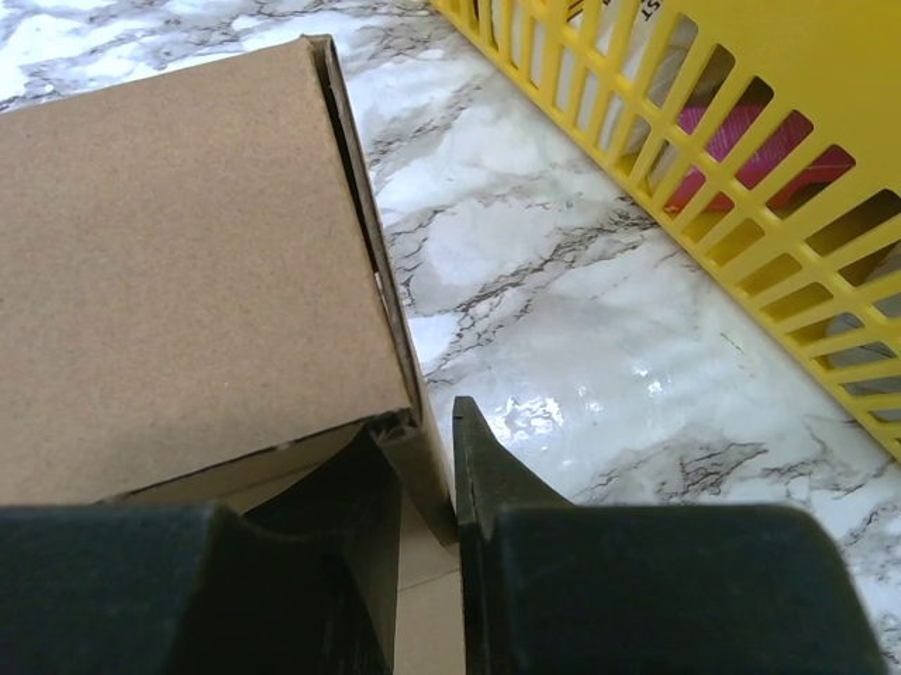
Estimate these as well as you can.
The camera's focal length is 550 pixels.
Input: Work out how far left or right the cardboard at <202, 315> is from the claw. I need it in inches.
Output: Left: 1.5 in
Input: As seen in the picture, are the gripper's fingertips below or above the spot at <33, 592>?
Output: Above
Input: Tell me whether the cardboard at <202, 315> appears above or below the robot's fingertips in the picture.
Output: Above
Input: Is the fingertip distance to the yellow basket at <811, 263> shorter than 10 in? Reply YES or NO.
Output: YES
